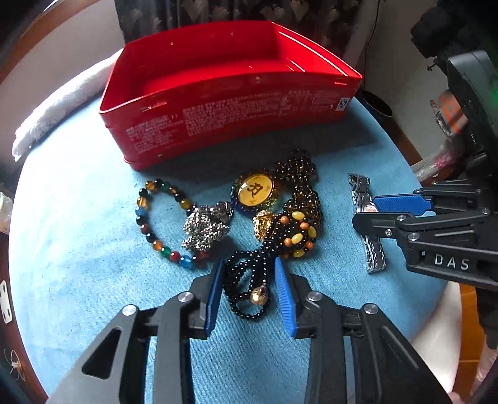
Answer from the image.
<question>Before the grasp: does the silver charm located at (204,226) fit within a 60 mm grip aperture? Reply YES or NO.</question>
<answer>YES.</answer>
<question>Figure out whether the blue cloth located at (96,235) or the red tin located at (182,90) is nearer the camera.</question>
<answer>The red tin.</answer>
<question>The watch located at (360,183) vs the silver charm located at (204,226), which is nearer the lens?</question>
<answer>The silver charm.</answer>
